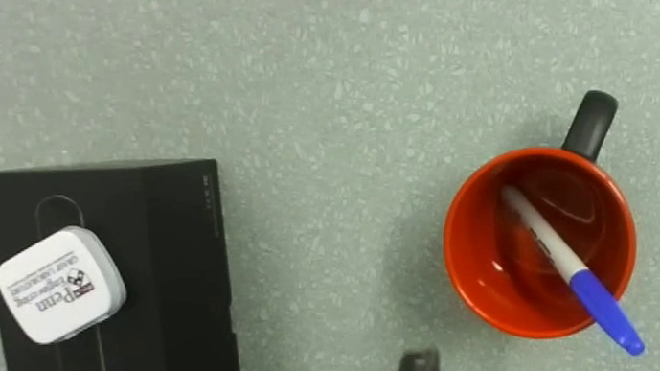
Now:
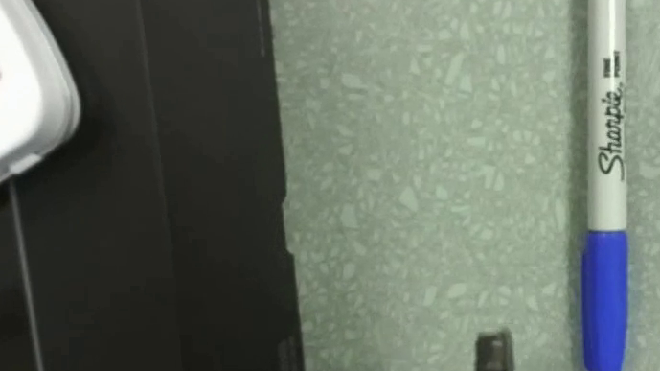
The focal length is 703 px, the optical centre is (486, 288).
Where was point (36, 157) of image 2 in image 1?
[108, 316]
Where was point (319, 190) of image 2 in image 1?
[248, 300]
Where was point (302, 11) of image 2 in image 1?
[238, 209]
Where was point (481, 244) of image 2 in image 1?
[332, 332]
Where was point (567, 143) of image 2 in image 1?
[373, 283]
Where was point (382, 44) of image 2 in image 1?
[279, 229]
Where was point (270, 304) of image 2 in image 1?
[220, 362]
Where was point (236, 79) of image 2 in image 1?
[200, 256]
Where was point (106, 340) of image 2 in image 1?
out of view
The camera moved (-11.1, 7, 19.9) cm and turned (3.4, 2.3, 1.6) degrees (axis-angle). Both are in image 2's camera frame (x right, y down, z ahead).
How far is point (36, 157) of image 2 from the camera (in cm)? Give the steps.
In image 1: (108, 316)
Lens distortion: small
Corrected for the turn = (108, 316) rotated by (-3.4, -2.3, -1.6) degrees = (70, 370)
Parallax in y = 370 - 157 = 213 px
Pixels from centre = 370 - 288 = 82 px
Depth = (focal length · move down - pixels from centre · move ahead) / parallax = (703 · 7 - 82 · 19.9) / 213 = (4921 - 1631.8) / 213 = 3289.2 / 213 = 15.4 cm
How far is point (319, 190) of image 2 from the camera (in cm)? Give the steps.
In image 1: (248, 300)
Lens distortion: small
Corrected for the turn = (248, 300) rotated by (-3.4, -2.3, -1.6) degrees = (216, 349)
Parallax in y = 349 - 190 = 159 px
Pixels from centre = 349 - 288 = 61 px
Depth = (focal length · move down - pixels from centre · move ahead) / parallax = (703 · 7 - 61 · 19.9) / 159 = (4921 - 1213.9) / 159 = 3707.1 / 159 = 23.3 cm
